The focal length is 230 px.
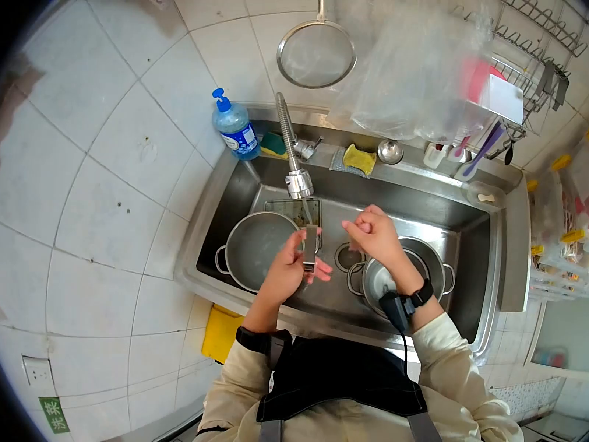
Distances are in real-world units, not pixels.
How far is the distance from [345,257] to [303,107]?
536 mm

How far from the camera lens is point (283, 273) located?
12.97 inches

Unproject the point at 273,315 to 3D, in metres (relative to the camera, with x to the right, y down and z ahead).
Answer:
(-0.035, 0.148, 0.337)

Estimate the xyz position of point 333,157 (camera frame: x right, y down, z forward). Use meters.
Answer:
(0.115, -0.191, 0.654)

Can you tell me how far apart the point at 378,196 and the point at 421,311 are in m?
0.502

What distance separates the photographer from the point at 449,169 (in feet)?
1.886

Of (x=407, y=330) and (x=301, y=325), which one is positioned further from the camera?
(x=301, y=325)

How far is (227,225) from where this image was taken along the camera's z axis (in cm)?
78.8

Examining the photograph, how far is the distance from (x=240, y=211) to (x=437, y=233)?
0.763m

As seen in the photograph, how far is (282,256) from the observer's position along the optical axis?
346 millimetres

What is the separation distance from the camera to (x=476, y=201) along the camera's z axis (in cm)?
52.8

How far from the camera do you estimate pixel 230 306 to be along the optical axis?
1.881 feet

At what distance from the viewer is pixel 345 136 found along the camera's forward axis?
0.640 m

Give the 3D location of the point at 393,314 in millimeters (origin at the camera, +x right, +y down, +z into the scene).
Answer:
(162, 157, 328)

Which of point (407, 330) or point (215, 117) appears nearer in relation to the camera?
point (407, 330)

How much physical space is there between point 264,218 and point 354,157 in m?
0.316

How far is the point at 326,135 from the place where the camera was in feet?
2.161

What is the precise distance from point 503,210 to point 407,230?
1.219 ft

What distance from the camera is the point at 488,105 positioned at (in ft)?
0.857

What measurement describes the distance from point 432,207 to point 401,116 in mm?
400

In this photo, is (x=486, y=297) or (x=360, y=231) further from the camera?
(x=486, y=297)
